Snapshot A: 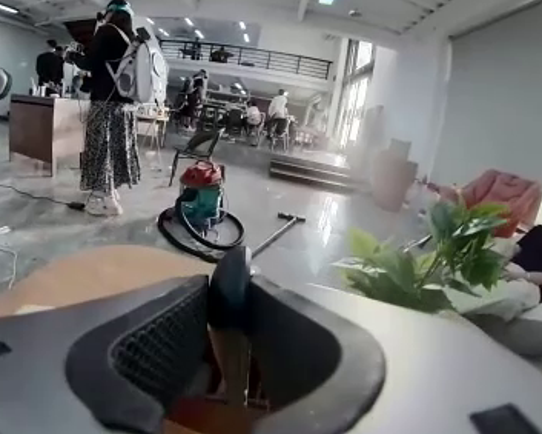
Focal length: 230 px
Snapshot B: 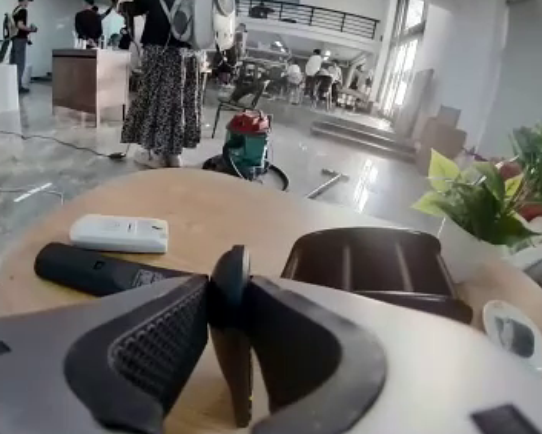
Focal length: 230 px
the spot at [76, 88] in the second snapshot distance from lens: 1.53 meters
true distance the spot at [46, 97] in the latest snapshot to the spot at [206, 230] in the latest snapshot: 4.11 meters
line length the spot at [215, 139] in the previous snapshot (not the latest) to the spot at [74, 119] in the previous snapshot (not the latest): 1.48 meters
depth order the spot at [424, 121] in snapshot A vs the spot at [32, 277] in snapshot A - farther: The spot at [424, 121] in snapshot A
